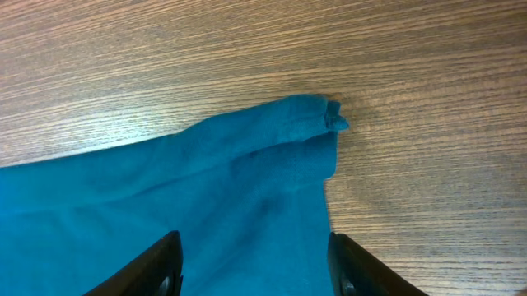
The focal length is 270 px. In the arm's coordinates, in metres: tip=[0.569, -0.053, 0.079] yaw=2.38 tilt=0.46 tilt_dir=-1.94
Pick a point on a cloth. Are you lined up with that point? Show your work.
Cloth: at (220, 182)
Spot straight below the gripper: (285, 199)
Gap right in the picture ≈ -0.045 m
Gap up in the picture ≈ 0.010 m
Picture right, in the arm's axes = (cos(yaw), sin(yaw)) = (cos(2.38), sin(2.38)) = (-0.724, 0.690)
Picture up, in the arm's axes = (-sin(yaw), cos(yaw)) = (-0.690, -0.724)
Move = gap right × picture right + gap up × picture up = -0.045 × (-0.724, 0.690) + 0.010 × (-0.690, -0.724) = (0.026, -0.038) m
New position = tip + move = (0.569, -0.053) + (0.026, -0.038) = (0.595, -0.091) m
Length of the move = √(0.026² + (-0.038)²) = 0.046 m
Lined up (within 0.02 m)? 0.046 ≥ 0.02, so no
